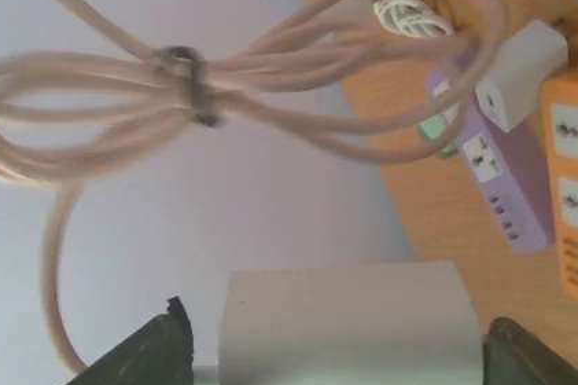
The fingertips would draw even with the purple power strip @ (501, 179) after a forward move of 281 millimetres.
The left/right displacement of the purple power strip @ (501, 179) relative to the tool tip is 122 millimetres to the right.
